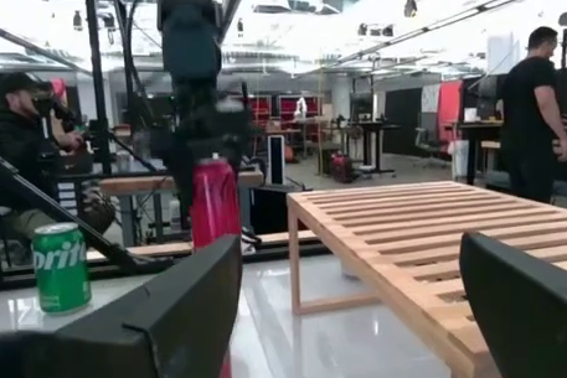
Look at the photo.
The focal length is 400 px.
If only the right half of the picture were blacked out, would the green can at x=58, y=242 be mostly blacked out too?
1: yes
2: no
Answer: 2
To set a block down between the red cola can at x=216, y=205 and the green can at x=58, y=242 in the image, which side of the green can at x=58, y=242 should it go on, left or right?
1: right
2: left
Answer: 1
